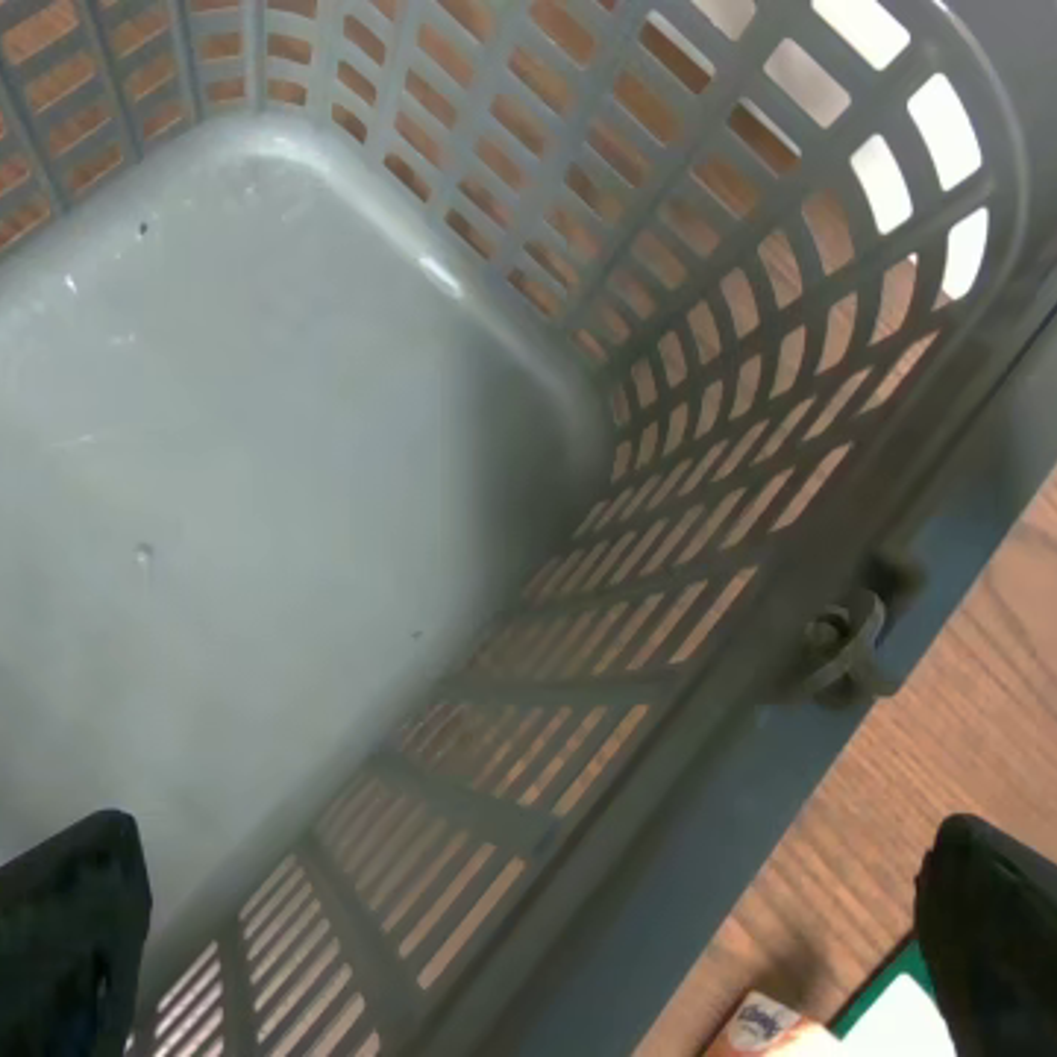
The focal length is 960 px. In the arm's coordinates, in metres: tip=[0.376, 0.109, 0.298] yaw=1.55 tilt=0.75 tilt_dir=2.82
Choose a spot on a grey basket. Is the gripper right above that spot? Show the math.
Grey basket: pixel (574, 324)
Where the gripper would land: (327, 801)
Offset right in the image ≈ 0.089 m
Offset up in the image ≈ 0.193 m
Image right, in the arm's axes = (cos(yaw), sin(yaw)) = (cos(1.55), sin(1.55)) = (0.021, 1.000)
Image up, in the arm's axes = (-sin(yaw), cos(yaw)) = (-1.000, 0.021)
Move = offset right × image right + offset up × image up = 0.089 × (0.021, 1.000) + 0.193 × (-1.000, 0.021) = (-0.191, 0.093) m
Goal = tip + move = (0.376, 0.109) + (-0.191, 0.093) = (0.185, 0.202) m
Distance to move = √((-0.191)² + 0.093²) = 0.212 m
Lined up (within 0.02 m)? 0.212 ≥ 0.02, so no
